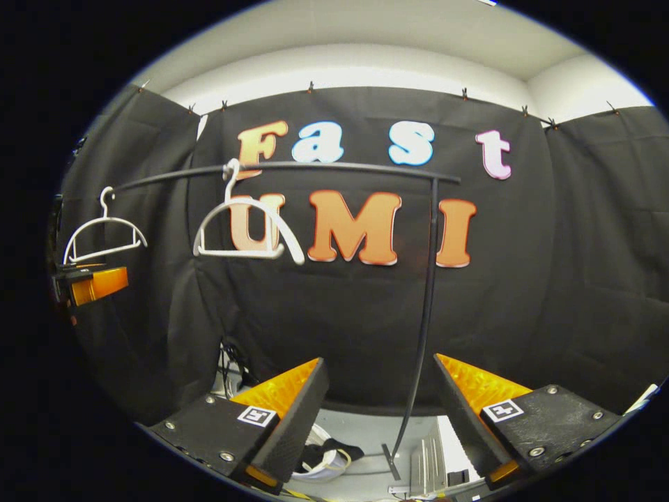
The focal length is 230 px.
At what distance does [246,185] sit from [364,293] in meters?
0.800

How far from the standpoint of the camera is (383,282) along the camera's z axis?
3.011ft

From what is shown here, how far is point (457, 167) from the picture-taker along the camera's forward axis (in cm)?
81.4

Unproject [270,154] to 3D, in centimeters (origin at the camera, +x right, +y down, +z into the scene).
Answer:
(-33.2, -52.6, 96.1)

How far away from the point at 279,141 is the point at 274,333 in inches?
42.46

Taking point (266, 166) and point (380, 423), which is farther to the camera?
point (380, 423)

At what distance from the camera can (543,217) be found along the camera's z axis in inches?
29.45

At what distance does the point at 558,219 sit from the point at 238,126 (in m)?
1.830

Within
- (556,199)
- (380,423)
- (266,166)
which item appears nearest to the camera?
(266,166)

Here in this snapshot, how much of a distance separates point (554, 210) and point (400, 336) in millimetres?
1144

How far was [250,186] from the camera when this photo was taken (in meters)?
0.977

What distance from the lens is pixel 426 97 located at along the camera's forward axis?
81.4cm

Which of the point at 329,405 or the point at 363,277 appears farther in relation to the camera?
the point at 329,405

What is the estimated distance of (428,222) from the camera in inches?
33.61

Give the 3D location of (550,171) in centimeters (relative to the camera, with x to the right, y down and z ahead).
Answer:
(116.5, -53.4, 71.5)

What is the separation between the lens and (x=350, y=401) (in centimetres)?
107.6

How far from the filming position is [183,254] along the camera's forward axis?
986 millimetres

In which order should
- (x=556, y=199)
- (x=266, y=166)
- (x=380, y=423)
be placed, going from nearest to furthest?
(x=266, y=166) < (x=556, y=199) < (x=380, y=423)

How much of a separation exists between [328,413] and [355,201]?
1.538m

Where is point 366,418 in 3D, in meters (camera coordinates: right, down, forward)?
(0.151, 1.303, 1.103)

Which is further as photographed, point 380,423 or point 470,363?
point 380,423

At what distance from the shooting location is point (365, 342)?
982 mm

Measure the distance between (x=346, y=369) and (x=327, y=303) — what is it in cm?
44.9
